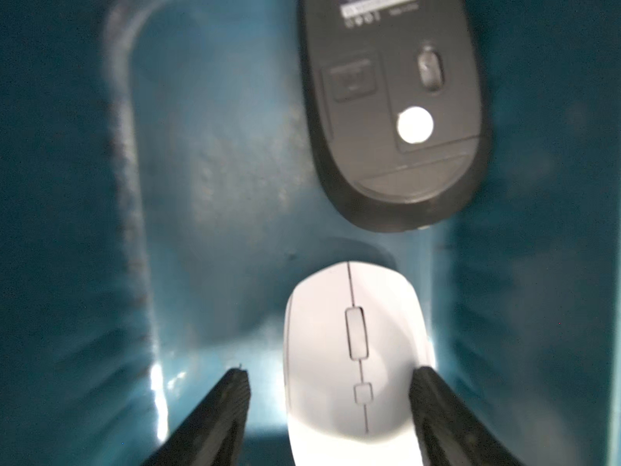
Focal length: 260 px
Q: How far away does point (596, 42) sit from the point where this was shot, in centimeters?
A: The depth is 5.2 cm.
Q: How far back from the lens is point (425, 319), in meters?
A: Roughly 0.117 m from the viewpoint.
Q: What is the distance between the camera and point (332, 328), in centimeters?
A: Its depth is about 9.3 cm.
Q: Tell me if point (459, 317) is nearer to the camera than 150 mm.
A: yes
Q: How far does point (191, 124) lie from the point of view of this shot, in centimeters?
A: The depth is 11.1 cm.
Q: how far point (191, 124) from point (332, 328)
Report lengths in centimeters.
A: Around 9.5 cm, point to point.
